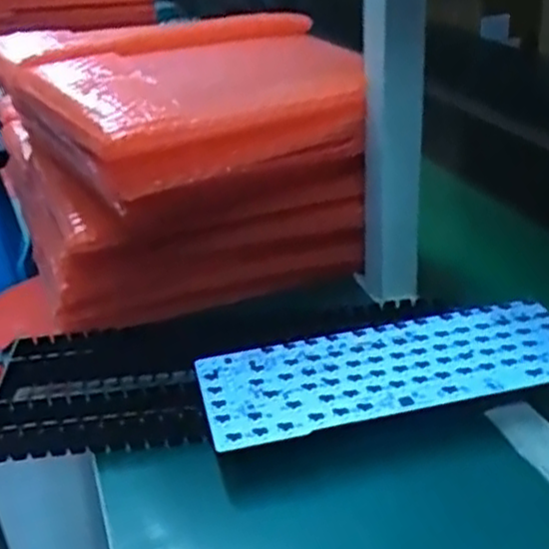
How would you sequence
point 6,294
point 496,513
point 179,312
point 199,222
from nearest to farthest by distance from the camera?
point 496,513
point 199,222
point 179,312
point 6,294

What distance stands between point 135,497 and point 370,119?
39.3 centimetres

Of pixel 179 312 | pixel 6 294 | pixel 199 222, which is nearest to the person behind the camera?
pixel 199 222

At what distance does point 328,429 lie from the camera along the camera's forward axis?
56.2cm

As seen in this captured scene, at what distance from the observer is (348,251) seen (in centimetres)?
80.5

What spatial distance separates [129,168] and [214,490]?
25.2 cm

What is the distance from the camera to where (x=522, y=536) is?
0.509 m

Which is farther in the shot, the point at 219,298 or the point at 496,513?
the point at 219,298

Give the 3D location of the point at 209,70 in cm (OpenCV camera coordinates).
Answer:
(-6.6, -20.7, 80.1)

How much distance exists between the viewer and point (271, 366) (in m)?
0.630

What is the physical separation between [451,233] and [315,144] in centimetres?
118.5

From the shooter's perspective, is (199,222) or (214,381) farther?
(199,222)

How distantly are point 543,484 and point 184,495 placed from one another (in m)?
0.252

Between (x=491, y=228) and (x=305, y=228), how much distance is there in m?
1.160

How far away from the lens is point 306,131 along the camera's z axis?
2.274 feet

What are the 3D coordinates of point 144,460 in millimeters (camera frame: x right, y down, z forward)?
(-101, 144, 597)

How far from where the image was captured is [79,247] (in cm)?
67.4

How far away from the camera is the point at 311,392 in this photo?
596mm

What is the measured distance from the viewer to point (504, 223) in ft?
5.919

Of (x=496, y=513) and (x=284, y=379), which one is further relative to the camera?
(x=284, y=379)

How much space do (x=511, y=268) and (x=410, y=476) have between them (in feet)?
4.584

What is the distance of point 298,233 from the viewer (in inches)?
30.00

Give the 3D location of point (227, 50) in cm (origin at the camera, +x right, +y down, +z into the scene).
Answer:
(-4.8, -22.9, 80.5)
